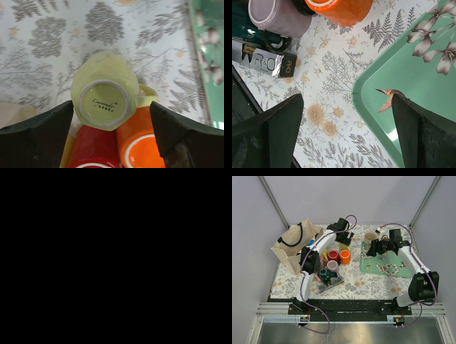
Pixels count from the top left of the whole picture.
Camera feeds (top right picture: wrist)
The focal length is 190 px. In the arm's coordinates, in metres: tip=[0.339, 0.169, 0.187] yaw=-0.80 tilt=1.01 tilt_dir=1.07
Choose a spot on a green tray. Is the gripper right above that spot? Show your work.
Green tray: pixel (423, 82)
Going straight down, the gripper lands at: (394, 93)
Gap right in the picture: about 0.044 m
Gap up in the picture: about 0.015 m
Picture right, in the arm's axes = (cos(yaw), sin(yaw)) = (cos(-0.80), sin(-0.80)) = (0.697, -0.717)
Picture up, in the arm's axes = (-sin(yaw), cos(yaw)) = (0.717, 0.697)
Move = gap right * picture right + gap up * picture up = 0.044 * (0.697, -0.717) + 0.015 * (0.717, 0.697) = (0.041, -0.021) m
Target = tip + move = (0.339, 0.169) + (0.041, -0.021) = (0.380, 0.148) m
Length of the move = sqrt(0.041^2 + (-0.021)^2) = 0.046 m
Lined up (within 0.02 m)? 0.046 >= 0.02, so no
